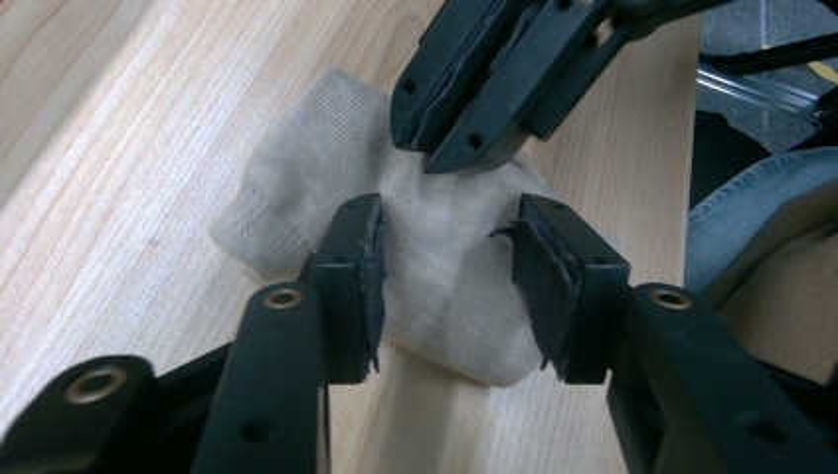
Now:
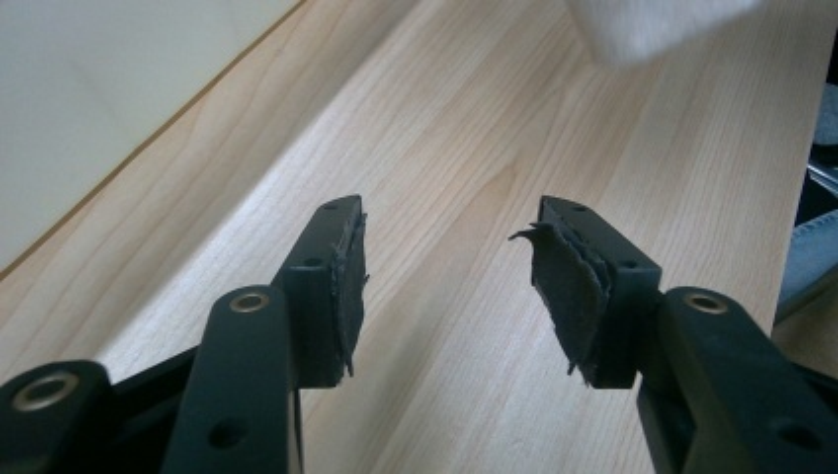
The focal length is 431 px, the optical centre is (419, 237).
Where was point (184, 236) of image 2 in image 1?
out of view
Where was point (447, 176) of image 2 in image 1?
[191, 307]
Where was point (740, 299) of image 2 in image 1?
hidden
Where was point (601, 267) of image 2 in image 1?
on the gripper
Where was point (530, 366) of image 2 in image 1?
out of view
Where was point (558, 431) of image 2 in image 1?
out of view
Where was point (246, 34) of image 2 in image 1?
out of view
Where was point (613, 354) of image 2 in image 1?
on the gripper
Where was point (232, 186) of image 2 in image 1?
out of view
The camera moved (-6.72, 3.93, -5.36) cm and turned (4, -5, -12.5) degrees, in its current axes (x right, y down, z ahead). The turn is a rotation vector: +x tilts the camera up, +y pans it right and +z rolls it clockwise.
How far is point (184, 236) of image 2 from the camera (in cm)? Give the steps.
In image 1: out of view, so can't triangulate
Estimated depth ≈ 15.1 cm
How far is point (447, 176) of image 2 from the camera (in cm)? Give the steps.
In image 1: (191, 307)
Lens distortion: small
Corrected for the turn = (191, 307) rotated by (-4, 5, 12.5) degrees = (223, 289)
Shift in x = 223 - 447 = -224 px
Pixels from centre = 223 - 419 = -196 px
Depth = (focal length · move right - pixels from centre · move ahead) / shift = (431 · (-6.72) - (-196) · (-5.36)) / (-224) = (-2896.32 - 1050.56) / (-224) = -3946.88 / (-224) = 17.6 cm
